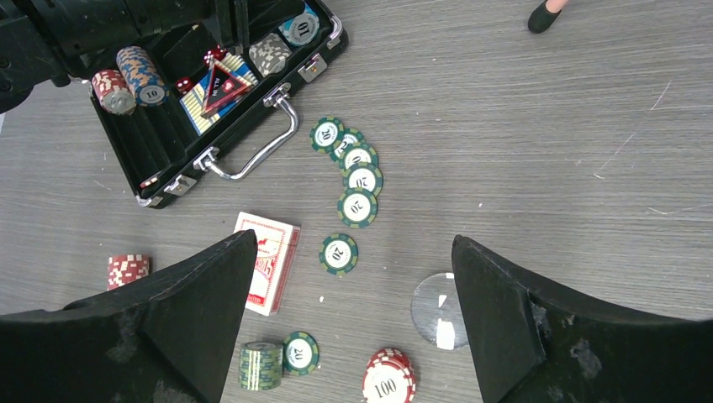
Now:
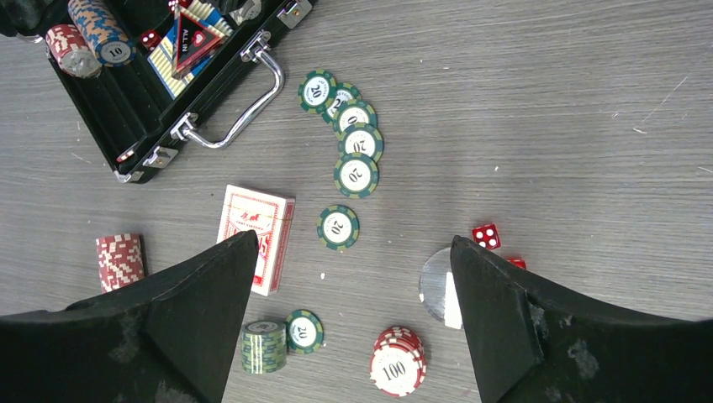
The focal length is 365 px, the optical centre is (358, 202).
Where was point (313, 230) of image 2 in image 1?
[315, 256]
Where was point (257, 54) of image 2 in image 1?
[278, 101]
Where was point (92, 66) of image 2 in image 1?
[128, 105]
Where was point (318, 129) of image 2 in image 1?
[325, 167]
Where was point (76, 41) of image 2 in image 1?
[118, 83]
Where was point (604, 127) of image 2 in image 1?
[569, 172]
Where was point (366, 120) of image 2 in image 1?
[368, 160]
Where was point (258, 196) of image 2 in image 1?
[267, 222]
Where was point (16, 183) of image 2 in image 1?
[35, 206]
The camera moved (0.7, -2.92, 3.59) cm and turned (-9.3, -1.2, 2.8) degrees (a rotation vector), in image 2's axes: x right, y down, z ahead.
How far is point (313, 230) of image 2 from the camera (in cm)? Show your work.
In image 1: (315, 256)
Lens distortion: small
Corrected for the turn = (315, 256) rotated by (9.3, 1.2, -2.8) degrees = (324, 198)
Shift in y = 198 - 230 = -32 px
Pixels from centre = 198 - 202 = -4 px
Depth = (focal length × move down - pixels from centre × move ahead) / shift = (365 × (-2.92) - (-4) × 3.59) / (-32) = (-1065.8 - (-14.36)) / (-32) = -1051.44 / (-32) = 32.9 cm
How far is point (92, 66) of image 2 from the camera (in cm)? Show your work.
In image 1: (128, 105)
Lens distortion: small
Corrected for the turn = (128, 105) rotated by (9.3, 1.2, -2.8) degrees = (120, 52)
Shift in x = 120 - 92 = 28 px
Pixels from centre = 120 - 358 = -238 px
Depth = (focal length × move right - pixels from centre × move ahead) / shift = (365 × 0.7 - (-238) × 3.59) / 28 = (255.5 - (-854.42)) / 28 = 1109.92 / 28 = 39.6 cm
